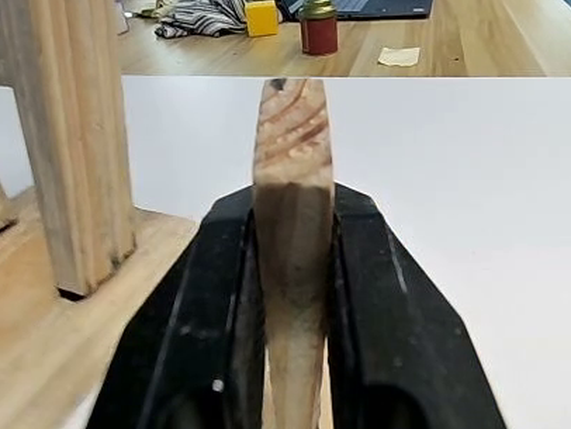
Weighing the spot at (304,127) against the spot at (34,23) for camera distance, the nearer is the spot at (304,127).
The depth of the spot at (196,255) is 6.9 centimeters.
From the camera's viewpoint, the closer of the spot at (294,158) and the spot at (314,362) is the spot at (294,158).
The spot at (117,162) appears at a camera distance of 18.8 centimeters.
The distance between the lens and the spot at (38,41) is 14.2 centimeters.
